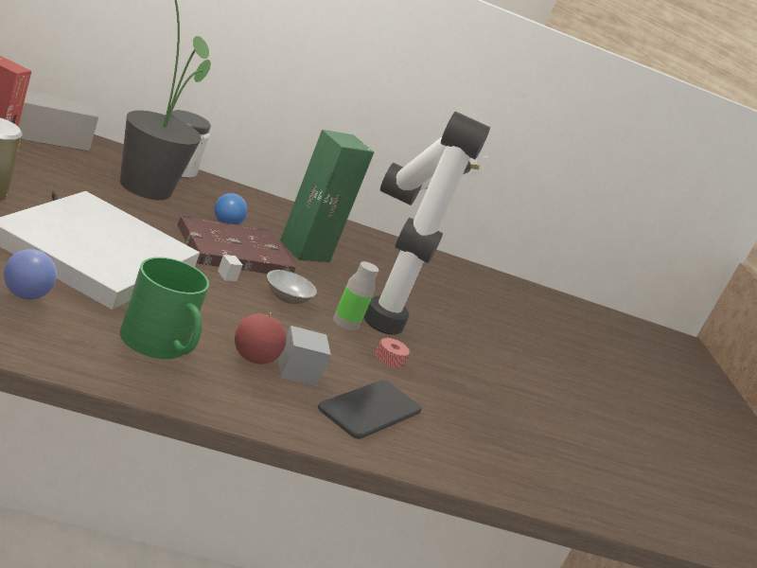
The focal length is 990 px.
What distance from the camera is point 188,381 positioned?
124.2 centimetres

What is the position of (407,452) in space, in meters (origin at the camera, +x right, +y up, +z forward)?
(0.038, -0.219, 1.291)

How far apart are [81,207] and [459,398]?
637mm

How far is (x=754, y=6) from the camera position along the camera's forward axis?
428.1 cm

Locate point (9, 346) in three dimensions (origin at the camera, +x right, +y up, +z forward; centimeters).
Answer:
(-43.5, -7.3, 116.6)

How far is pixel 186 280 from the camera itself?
4.287ft

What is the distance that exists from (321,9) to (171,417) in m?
0.936

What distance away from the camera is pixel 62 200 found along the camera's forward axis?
149.2cm

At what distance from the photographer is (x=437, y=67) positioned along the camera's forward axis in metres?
1.875

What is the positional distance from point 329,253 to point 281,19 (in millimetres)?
451

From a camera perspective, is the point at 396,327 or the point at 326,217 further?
the point at 326,217

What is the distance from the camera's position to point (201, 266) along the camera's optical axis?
1.538 metres

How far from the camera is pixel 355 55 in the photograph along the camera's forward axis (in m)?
1.854

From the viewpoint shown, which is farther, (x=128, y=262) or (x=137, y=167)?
(x=137, y=167)

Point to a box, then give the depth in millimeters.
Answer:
[236, 242], 1614 millimeters

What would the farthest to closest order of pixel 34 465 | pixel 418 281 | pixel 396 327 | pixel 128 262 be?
pixel 34 465 > pixel 418 281 > pixel 396 327 > pixel 128 262

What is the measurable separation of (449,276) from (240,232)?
44.5 cm

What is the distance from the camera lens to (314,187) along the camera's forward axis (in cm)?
166.9
